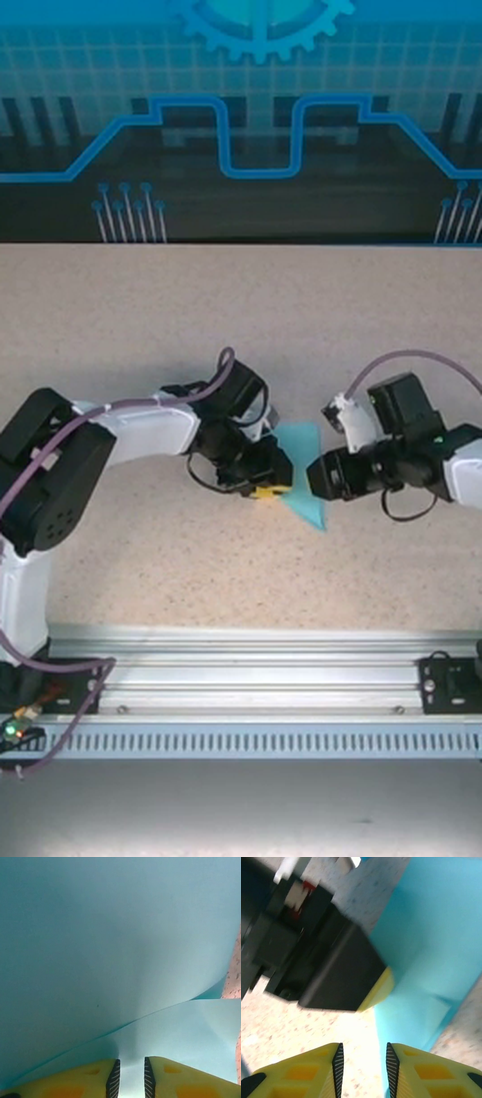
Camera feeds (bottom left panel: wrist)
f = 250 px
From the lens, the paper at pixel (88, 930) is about 6.2 centimetres away.
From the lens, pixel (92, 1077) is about 7.2 centimetres away.
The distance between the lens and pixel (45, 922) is 5.4 centimetres.
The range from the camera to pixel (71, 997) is 6.7 centimetres.
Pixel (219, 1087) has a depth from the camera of 6.6 centimetres.
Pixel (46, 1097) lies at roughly 6.4 centimetres from the camera.
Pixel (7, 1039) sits 6.2 centimetres from the camera.
